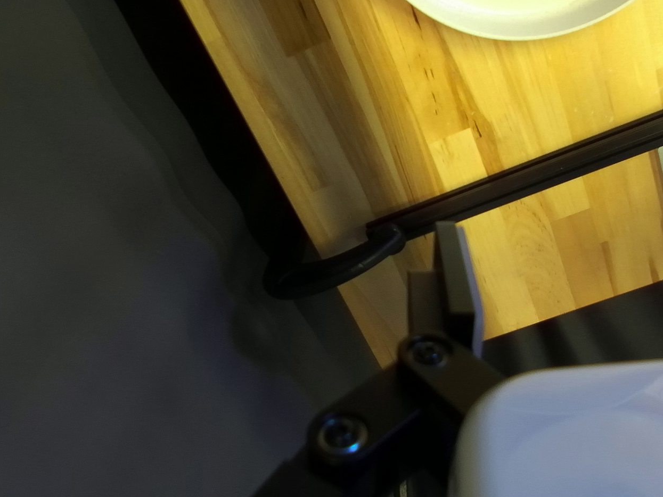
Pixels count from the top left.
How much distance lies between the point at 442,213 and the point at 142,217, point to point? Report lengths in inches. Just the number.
9.1
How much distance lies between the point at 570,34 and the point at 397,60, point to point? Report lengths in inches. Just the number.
4.9
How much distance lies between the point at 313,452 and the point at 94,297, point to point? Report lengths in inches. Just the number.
12.6
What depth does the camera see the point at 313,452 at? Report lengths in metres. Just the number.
0.093
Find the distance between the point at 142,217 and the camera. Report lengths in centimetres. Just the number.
44.5
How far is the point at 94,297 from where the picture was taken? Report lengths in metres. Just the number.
0.378
